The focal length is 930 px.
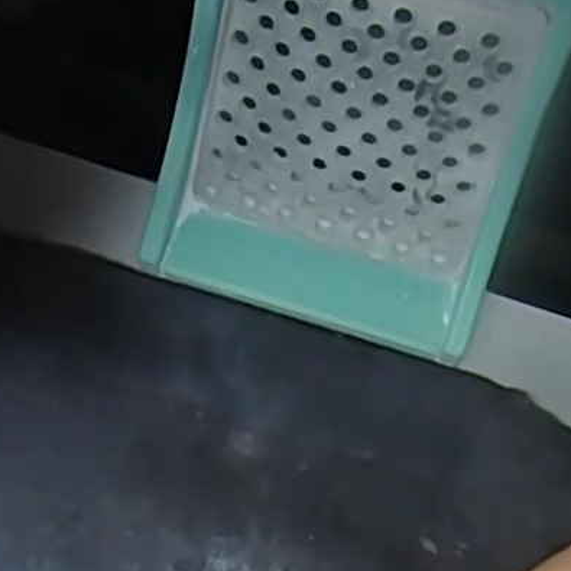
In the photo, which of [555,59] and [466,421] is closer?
[555,59]

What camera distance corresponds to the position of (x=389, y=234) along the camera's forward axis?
0.674 feet

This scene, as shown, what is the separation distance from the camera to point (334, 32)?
0.19 metres

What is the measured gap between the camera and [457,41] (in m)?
0.18

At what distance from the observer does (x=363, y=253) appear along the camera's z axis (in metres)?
0.21

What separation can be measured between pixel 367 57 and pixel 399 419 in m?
0.08

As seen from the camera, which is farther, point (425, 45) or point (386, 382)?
point (386, 382)

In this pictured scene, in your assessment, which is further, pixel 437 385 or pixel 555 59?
pixel 437 385

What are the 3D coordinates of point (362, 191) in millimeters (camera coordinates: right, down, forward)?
(17, -21, 202)

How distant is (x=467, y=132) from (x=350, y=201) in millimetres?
30

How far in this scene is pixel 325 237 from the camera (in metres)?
0.21

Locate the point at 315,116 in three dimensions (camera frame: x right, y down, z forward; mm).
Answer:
(7, -36, 196)

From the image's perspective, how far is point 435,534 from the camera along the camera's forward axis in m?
0.19

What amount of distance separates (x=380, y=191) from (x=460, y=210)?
0.02 meters

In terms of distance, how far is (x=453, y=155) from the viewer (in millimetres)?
193

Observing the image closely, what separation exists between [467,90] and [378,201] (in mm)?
32

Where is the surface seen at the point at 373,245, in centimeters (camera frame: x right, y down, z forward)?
(2.0, -0.9, 20.9)

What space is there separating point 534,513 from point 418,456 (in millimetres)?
26

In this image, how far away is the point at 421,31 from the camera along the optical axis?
0.599 ft

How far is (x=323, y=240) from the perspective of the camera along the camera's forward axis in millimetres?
210

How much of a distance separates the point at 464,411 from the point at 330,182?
0.06m
